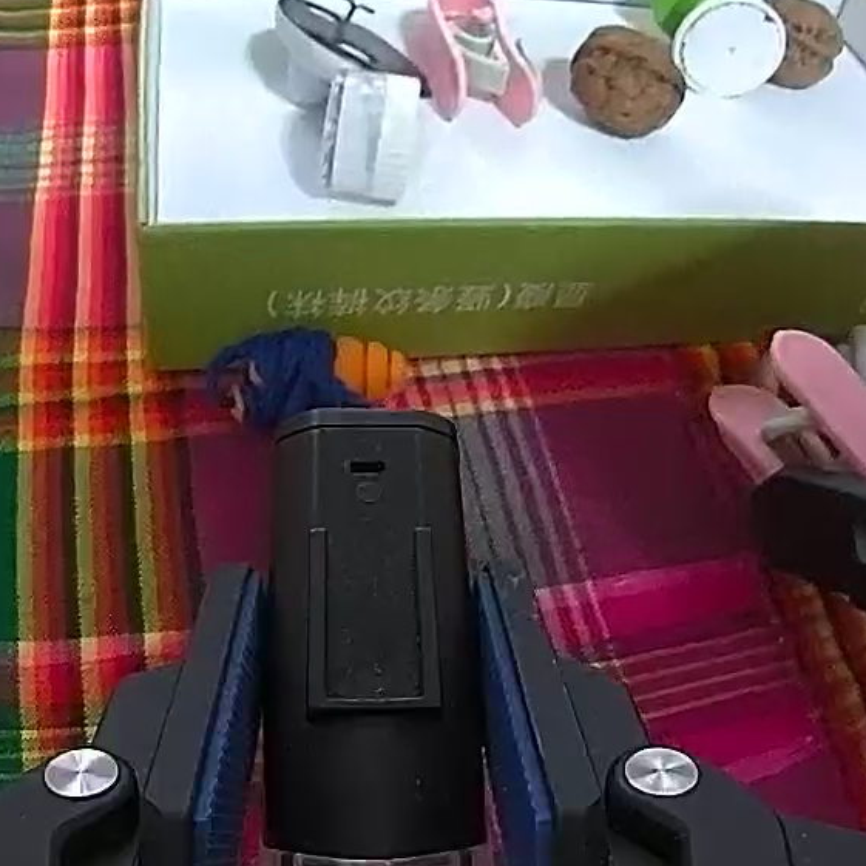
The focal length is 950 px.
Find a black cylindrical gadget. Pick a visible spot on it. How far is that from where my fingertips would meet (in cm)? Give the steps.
Where the fingertips would meet: pixel (364, 596), depth ~ 13.1 cm
Black cylindrical gadget: pixel (361, 625), depth ~ 10.7 cm
Forward = object depth - fingertip depth = 10.7 - 13.1 = -2.4 cm
Right of the fingertips ~ 0.0 cm
Down from the fingertips ~ -0.3 cm
Total distance = sqrt(forward**2 + right**2 + down**2) = sqrt((-2.4)**2 + 0.0**2 + (-0.3)**2) = 2.4 cm
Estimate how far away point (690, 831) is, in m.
0.07
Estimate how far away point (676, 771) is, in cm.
7.8
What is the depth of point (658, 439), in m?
0.18
